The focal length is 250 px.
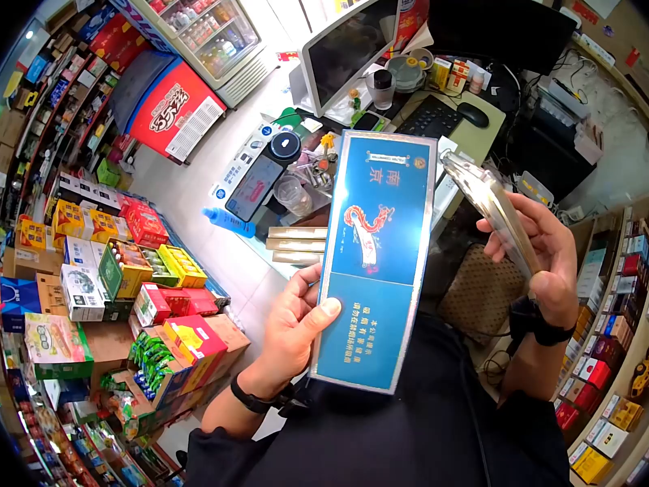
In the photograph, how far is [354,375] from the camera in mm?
243

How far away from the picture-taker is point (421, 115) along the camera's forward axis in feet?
2.060

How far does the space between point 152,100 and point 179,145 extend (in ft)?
1.875

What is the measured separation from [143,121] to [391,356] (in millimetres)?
2011

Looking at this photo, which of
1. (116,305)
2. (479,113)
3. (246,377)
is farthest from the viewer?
(116,305)

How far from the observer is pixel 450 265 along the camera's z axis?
155.2cm

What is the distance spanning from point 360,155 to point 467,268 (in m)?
0.975

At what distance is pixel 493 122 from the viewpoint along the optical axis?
58.2 centimetres

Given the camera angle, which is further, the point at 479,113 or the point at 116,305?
the point at 116,305

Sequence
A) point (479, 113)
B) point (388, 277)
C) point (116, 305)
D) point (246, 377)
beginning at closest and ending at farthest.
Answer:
point (388, 277)
point (246, 377)
point (479, 113)
point (116, 305)

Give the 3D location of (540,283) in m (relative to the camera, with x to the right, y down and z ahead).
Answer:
(0.174, 0.033, 0.144)

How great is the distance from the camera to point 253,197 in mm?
556

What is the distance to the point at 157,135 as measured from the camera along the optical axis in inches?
60.11

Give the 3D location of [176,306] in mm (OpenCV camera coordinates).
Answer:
(-844, 356, 1212)

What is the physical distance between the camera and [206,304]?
144.2 centimetres

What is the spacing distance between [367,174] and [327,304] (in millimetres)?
136

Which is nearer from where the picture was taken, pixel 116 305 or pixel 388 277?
pixel 388 277

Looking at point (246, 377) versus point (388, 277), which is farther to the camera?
point (246, 377)

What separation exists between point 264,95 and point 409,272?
2.328 metres

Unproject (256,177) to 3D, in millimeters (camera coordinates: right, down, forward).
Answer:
(-160, -152, 553)

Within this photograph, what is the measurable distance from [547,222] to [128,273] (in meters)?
1.481

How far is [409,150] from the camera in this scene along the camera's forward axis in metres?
0.228

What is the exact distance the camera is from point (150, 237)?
5.015 ft
